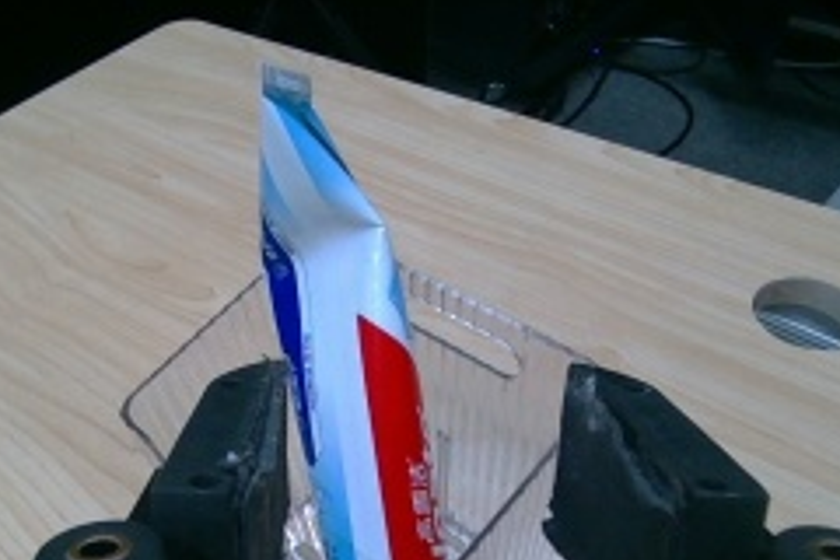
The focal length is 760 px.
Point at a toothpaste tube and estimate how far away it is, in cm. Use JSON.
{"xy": [323, 239], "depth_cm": 21.6}
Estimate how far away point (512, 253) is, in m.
0.409
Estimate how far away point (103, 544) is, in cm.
7.1
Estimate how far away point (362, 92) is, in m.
0.537
